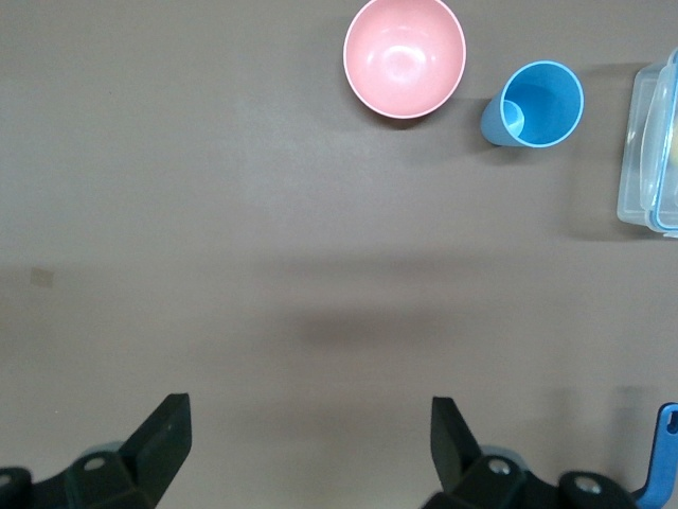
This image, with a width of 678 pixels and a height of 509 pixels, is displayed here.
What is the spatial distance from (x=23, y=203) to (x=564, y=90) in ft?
2.162

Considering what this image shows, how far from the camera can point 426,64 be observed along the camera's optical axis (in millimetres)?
480

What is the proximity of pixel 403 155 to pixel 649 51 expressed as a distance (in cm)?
32.0

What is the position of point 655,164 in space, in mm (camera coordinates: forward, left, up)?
(453, -350, 102)

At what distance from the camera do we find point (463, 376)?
55.5cm

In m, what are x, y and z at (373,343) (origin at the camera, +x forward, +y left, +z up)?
(0.549, -0.042, -0.116)

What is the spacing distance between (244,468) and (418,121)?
1.738 ft

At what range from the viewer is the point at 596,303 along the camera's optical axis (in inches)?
21.16

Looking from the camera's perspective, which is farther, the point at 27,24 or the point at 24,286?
the point at 24,286

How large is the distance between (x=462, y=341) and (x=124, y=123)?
1.704 feet

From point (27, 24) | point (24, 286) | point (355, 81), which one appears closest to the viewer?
point (355, 81)

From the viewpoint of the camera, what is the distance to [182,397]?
144 millimetres

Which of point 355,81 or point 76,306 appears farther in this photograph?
point 76,306

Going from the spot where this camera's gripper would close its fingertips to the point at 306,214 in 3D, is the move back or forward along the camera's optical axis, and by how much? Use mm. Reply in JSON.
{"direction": "forward", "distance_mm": 362}

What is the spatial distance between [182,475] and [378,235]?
1.451 ft

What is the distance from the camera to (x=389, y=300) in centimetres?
54.1

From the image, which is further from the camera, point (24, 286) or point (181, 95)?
point (24, 286)

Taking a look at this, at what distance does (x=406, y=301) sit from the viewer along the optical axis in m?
0.540

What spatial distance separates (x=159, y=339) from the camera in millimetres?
553

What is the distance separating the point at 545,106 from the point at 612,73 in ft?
0.411

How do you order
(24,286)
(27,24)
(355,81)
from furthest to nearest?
(24,286)
(27,24)
(355,81)

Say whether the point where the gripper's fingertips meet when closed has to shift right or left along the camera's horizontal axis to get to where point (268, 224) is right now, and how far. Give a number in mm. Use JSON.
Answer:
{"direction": "left", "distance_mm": 83}

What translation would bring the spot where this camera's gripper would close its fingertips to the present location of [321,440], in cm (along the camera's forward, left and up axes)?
(40.8, 1.7, -19.8)

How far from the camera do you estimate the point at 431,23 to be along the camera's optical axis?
45.7 centimetres

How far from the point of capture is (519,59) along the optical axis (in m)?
0.494

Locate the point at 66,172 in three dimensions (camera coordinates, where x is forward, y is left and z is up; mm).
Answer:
(522, 354, 108)

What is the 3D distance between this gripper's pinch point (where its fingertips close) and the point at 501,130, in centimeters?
37.8
